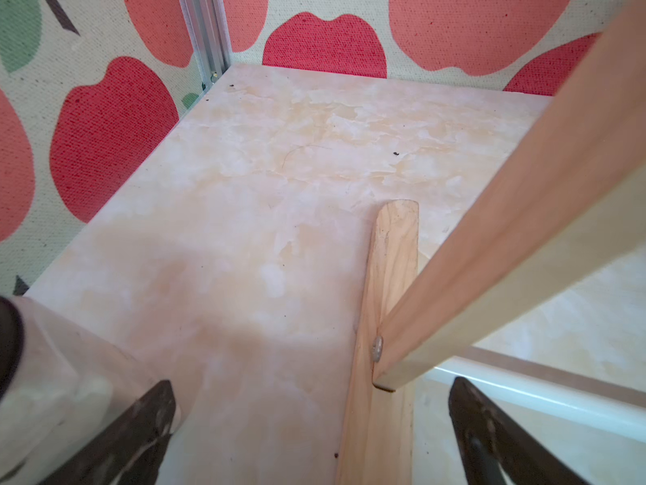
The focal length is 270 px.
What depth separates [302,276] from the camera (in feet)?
0.593

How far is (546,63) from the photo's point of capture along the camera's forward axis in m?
0.342

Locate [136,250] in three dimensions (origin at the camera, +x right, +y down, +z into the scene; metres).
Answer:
(-0.135, 0.006, 0.189)

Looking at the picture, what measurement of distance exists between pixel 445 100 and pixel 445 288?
306 mm

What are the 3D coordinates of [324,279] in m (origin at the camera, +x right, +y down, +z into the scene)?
(0.001, 0.023, 0.180)

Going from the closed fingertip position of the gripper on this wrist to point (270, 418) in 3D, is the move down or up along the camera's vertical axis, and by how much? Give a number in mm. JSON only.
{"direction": "down", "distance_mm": 33}

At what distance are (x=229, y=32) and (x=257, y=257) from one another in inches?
13.89

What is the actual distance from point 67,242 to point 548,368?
1.248 feet

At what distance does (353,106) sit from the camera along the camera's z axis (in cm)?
30.6

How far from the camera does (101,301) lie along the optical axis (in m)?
0.167

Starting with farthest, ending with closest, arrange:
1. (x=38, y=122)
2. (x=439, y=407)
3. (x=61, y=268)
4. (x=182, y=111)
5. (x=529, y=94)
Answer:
(x=182, y=111) → (x=529, y=94) → (x=38, y=122) → (x=61, y=268) → (x=439, y=407)

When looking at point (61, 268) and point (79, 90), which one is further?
point (79, 90)

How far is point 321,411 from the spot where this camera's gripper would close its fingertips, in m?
0.052

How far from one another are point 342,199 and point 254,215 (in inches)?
2.85

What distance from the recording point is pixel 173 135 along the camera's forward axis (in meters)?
0.271

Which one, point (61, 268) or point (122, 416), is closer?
point (122, 416)

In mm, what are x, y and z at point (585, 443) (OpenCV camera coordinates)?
(124, 89, 137)

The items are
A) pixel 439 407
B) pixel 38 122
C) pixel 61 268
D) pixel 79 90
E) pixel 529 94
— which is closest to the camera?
pixel 439 407

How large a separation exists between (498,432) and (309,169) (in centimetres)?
21.0

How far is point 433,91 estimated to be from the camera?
328 millimetres

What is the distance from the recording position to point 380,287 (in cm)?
16.8

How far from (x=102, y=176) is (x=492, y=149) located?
391 mm

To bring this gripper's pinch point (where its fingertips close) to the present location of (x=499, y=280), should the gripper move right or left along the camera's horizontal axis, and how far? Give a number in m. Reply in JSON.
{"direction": "right", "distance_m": 0.042}

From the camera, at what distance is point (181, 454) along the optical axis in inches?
4.94

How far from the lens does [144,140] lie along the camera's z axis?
31.3 cm

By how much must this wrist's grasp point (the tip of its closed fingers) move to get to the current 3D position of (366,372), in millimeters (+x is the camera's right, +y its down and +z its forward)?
(27, 12, 44)
